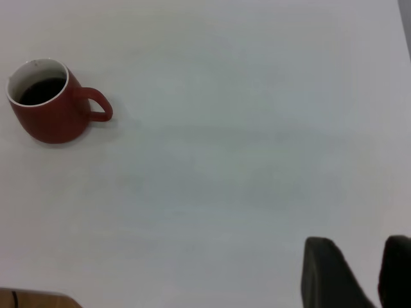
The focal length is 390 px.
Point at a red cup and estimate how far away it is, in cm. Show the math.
Position in the image: (52, 115)
Edge pixels: (35, 60), (77, 137)
Span in pixels = sqrt((77 - 35)**2 + (137 - 60)**2) = 88 px
Physical span ~ 11.8 cm
Distance = focal length * physical span / span in pixels = 390 * 11.8 / 88 = 52.3 cm
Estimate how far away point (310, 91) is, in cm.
62.2
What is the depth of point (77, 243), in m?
0.497
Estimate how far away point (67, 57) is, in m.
0.655
